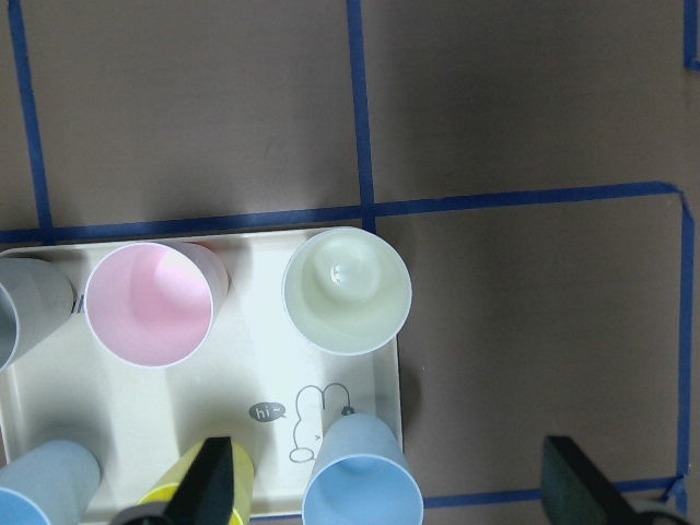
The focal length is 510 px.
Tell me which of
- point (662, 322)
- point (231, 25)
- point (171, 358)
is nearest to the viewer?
point (171, 358)

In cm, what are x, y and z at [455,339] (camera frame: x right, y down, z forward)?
(8.0, 5.8, 39.3)

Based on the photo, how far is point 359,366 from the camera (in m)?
0.393

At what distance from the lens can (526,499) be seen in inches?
16.17

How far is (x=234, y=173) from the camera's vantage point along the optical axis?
372 millimetres

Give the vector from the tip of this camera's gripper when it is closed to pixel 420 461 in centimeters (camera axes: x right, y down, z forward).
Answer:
(4.2, 10.0, 24.6)

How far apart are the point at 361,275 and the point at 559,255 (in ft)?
0.494

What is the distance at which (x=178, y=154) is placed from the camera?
0.369 metres

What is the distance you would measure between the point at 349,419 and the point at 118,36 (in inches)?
12.74

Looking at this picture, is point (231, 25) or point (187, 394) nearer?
point (231, 25)

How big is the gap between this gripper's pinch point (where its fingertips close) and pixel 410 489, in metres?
0.203

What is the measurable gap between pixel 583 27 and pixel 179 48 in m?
0.287

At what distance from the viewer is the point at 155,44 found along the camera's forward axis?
0.358 metres

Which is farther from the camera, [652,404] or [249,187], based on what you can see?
[652,404]

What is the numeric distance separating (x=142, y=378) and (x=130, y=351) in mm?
89

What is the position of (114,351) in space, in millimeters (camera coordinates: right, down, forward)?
(-143, 52, 305)

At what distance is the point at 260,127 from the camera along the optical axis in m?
0.367

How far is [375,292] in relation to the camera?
0.383m

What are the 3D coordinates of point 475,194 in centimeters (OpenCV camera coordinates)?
(9.1, -5.2, 37.7)

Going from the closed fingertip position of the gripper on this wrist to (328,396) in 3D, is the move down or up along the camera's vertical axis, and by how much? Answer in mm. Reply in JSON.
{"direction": "down", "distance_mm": 46}

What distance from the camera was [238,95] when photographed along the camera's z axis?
1.194 feet

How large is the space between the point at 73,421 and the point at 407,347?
0.265 metres

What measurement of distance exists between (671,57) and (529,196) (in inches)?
5.50

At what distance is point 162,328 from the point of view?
1.141 feet

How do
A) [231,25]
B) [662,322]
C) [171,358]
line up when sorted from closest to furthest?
1. [171,358]
2. [231,25]
3. [662,322]

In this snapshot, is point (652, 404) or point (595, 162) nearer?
point (595, 162)

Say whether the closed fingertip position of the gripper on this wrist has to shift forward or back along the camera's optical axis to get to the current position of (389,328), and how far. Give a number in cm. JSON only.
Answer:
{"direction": "forward", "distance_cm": 15.8}
